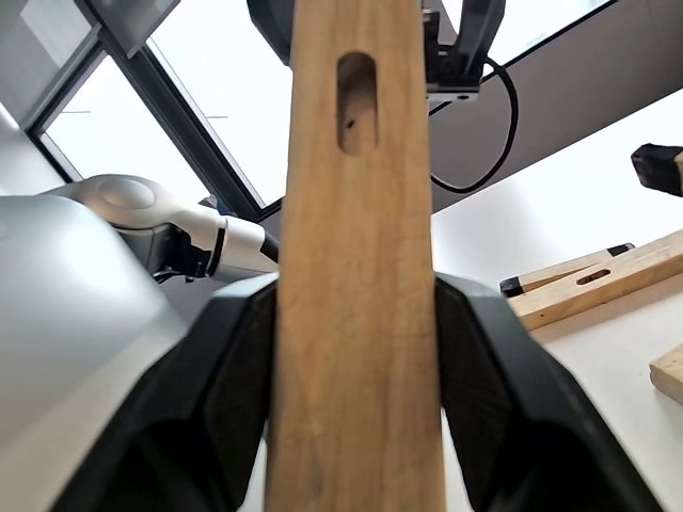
### depth of point <378, 104>
0.093 metres

### how about point <586, 356>, is it farther than 0.11 metres from the camera
(yes/no)
Yes

### Would point <397, 96> be more than 0.13 metres from the camera in this shot? (yes/no)
No

### Work out how far point <397, 96> is from point <378, 104>.
0.006 metres

